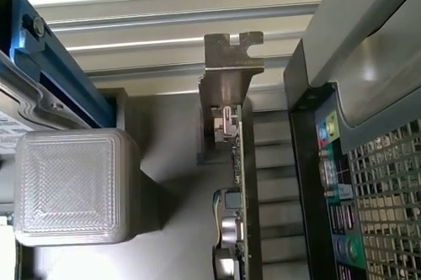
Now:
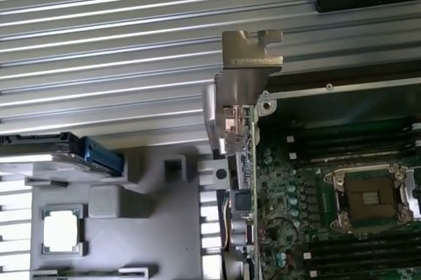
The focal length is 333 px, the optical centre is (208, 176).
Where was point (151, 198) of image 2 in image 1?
[168, 189]
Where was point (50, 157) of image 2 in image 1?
out of view
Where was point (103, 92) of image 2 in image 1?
out of view
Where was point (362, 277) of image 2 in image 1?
out of view
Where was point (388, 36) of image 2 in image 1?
out of view
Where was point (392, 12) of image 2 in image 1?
out of view
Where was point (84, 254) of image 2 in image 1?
out of view
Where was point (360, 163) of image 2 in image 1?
out of view
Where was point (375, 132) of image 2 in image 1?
out of view
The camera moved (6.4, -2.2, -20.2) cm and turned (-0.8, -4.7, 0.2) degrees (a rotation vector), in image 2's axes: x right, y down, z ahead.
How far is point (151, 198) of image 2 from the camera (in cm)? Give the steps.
In image 1: (168, 189)
Lens distortion: small
With the camera's turn undone = (168, 189) rotated by (0.8, 4.7, -0.2) degrees = (196, 184)
Shift in x = 196 − 151 = 45 px
Pixels from centre = 196 − 208 = -12 px
Depth = (focal length × move right − pixels from centre × move ahead) / shift = (333 × 6.4 − (-12) × (-20.2)) / 45 = (2131.2 − 242.4) / 45 = 1888.8 / 45 = 42.0 cm
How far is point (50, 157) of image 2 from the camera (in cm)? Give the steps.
In image 1: out of view, so can't triangulate
Depth ≈ 28.3 cm
